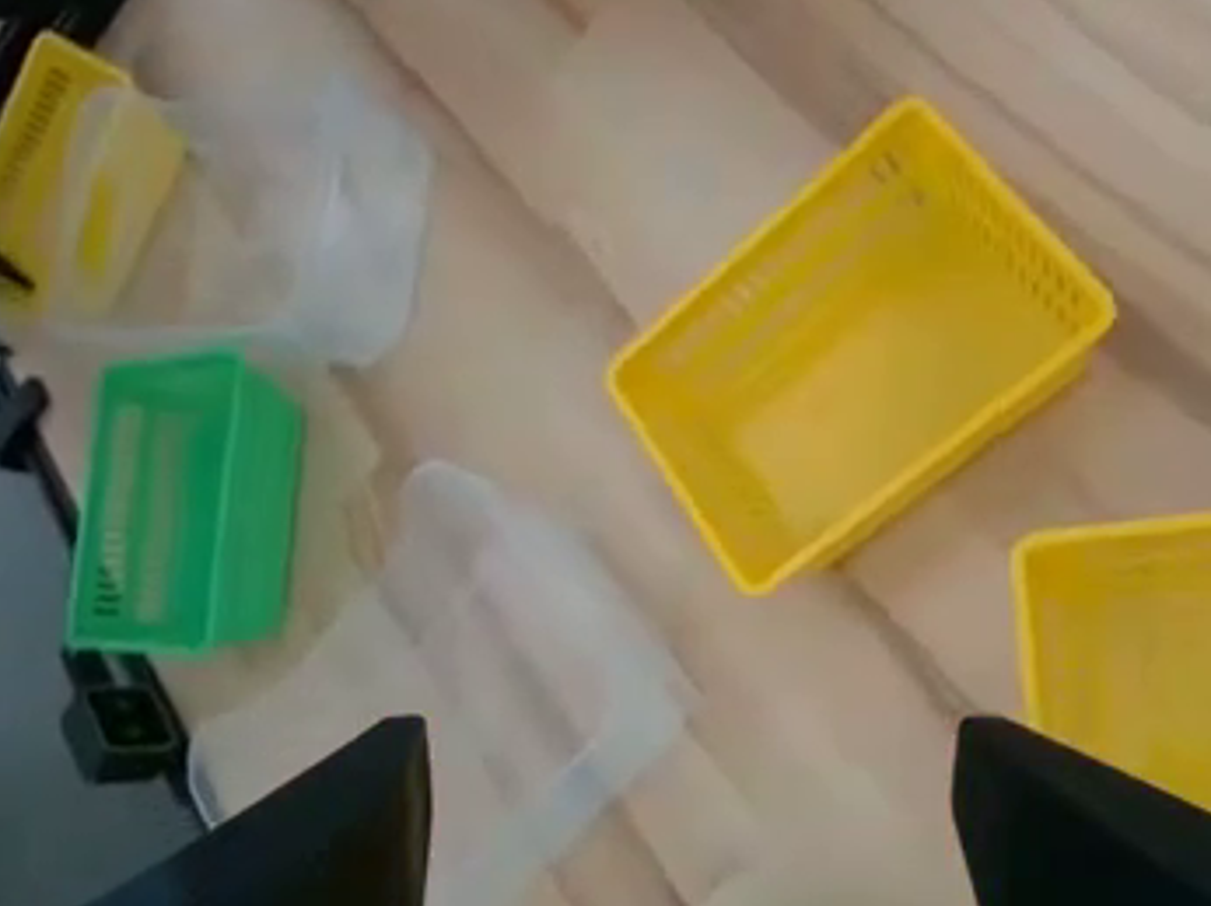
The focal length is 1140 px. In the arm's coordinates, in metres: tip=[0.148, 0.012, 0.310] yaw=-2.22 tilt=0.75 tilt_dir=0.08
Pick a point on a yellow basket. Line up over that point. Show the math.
Yellow basket: pixel (901, 316)
Spot straight below the gripper: (1138, 763)
Error right in the image ≈ -0.072 m
Error up in the image ≈ 0.171 m
Image right, in the arm's axes = (cos(yaw), sin(yaw)) = (cos(-2.22), sin(-2.22)) = (-0.605, -0.797)
Image up, in the arm's axes = (-sin(yaw), cos(yaw)) = (0.797, -0.605)
Move = error right · image right + error up · image up = -0.072 · (-0.605, -0.797) + 0.171 · (0.797, -0.605) = (0.180, -0.046) m
Goal = tip + move = (0.148, 0.012) + (0.180, -0.046) = (0.328, -0.034) m
Length of the move = √(0.180² + (-0.046)²) = 0.186 m
Lined up before the move (within 0.02 m)? 0.186 ≥ 0.02, so no
